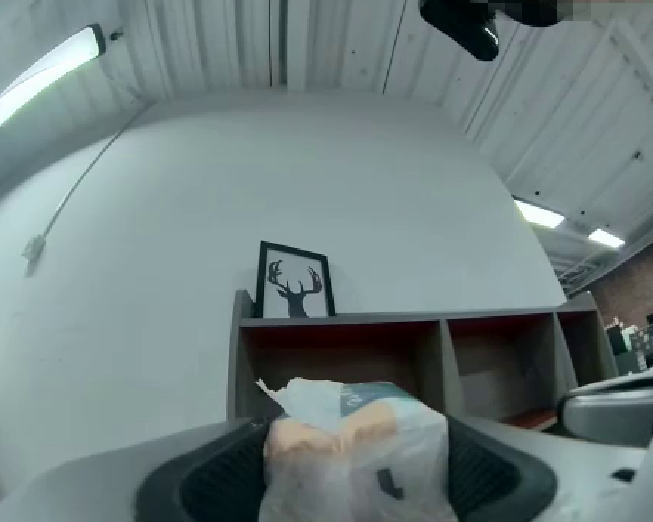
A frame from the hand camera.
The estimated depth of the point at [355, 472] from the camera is 5.4 cm.
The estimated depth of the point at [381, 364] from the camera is 38.6 cm.
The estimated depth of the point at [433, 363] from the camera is 31.2 cm.
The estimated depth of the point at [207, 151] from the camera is 81.0 cm.
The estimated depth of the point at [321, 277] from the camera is 47.2 cm.
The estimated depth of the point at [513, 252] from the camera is 60.9 cm.
